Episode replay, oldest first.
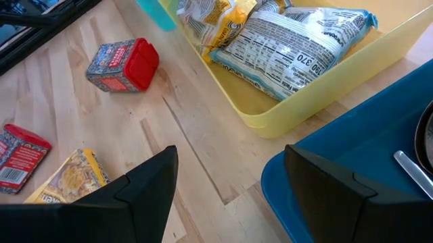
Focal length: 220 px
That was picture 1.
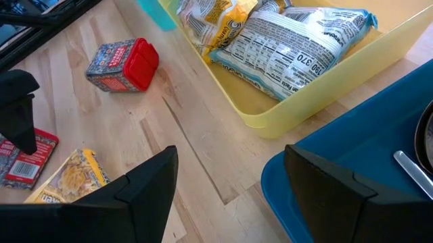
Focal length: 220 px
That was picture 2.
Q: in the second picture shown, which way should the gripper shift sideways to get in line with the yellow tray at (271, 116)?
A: Right.
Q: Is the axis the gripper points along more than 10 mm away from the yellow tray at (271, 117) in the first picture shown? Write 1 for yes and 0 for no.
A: 1
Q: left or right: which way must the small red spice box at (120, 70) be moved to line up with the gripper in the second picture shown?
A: Right.
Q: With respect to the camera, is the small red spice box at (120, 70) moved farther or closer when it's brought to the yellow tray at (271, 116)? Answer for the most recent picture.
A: Closer.
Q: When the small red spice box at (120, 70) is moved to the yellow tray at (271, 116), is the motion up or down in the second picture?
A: Down.
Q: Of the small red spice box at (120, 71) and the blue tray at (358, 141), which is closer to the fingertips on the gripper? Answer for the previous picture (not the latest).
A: The blue tray.
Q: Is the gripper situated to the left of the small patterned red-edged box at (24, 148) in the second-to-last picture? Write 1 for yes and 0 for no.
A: 0
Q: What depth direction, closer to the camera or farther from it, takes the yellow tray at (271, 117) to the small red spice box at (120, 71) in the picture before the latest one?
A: Farther.
